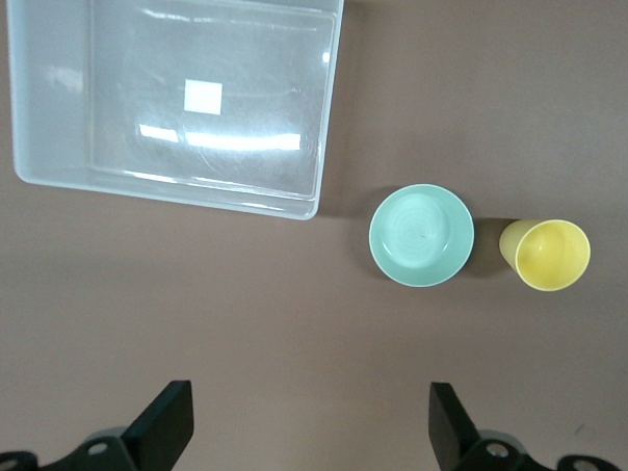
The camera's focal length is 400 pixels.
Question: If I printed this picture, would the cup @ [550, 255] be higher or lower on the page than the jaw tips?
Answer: The cup @ [550, 255] is higher in the picture.

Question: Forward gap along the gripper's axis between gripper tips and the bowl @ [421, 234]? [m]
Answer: Estimated 0.350 m.

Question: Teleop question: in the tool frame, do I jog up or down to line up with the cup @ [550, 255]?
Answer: It's up.

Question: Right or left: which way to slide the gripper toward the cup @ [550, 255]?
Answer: Right, I think.

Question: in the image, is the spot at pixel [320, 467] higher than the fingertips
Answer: No.

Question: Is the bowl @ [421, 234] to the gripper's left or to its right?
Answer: Right, as far as I can tell.

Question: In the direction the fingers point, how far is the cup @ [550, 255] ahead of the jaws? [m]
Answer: Something like 0.309 m.

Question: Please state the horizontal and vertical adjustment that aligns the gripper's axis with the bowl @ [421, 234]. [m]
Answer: Shift 0.117 m right and 0.056 m up.

